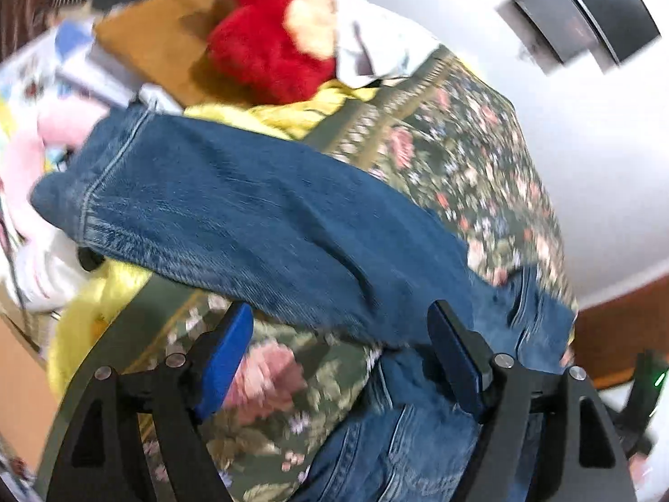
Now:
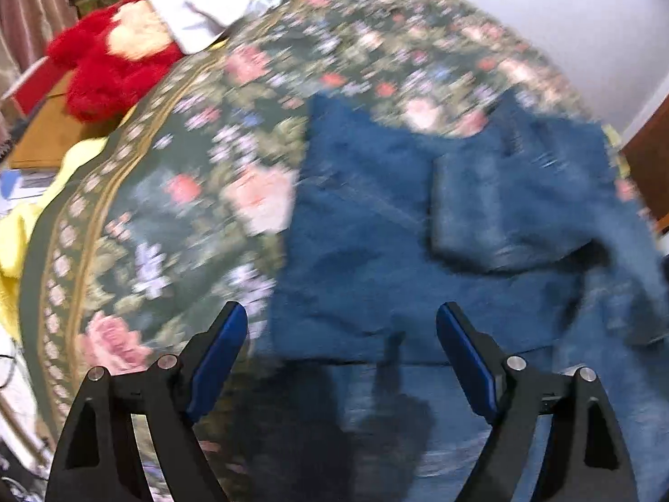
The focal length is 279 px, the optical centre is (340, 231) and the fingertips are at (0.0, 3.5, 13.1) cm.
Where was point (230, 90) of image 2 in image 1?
[394, 176]
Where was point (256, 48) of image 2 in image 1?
[410, 138]
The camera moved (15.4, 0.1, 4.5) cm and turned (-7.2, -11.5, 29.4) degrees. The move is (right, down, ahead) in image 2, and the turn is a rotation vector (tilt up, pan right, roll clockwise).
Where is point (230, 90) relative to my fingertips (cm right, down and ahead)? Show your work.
Match in image 1: (394, 176)
Lens distortion: too large to triangulate
Depth ≈ 20.2 cm
Right of the camera ≈ -9.4 cm
Down from the camera ≈ -12.0 cm
Offset = (right, down, depth) − fingertips = (-9.4, -12.0, 20.2) − (0.0, 3.5, 13.1) = (-9.4, -15.5, 7.1) cm
Between the fingers? no
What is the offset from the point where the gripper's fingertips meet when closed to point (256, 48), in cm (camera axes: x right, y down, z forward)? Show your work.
Match in image 1: (410, 138)
Lens distortion: too large to triangulate
Depth ≈ 23.8 cm
Right of the camera ≈ -8.9 cm
Down from the camera ≈ -19.3 cm
Offset = (right, down, depth) − fingertips = (-8.9, -19.3, 23.8) − (0.0, 3.5, 13.1) = (-8.9, -22.8, 10.7) cm
Between the fingers? no
